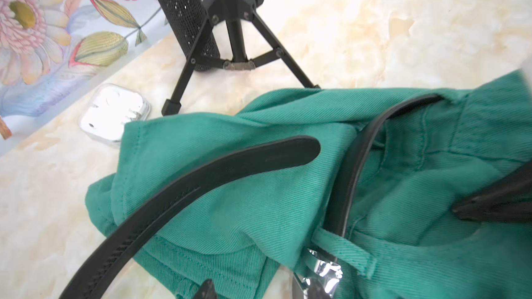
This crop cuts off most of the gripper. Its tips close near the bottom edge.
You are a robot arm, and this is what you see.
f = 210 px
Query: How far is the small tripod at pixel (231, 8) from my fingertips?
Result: Approximately 19.0 centimeters.
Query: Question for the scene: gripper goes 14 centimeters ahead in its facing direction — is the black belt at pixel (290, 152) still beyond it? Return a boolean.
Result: False
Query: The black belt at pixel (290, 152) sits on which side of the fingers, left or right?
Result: Right.
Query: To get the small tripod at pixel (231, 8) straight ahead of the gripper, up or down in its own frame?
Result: Up.
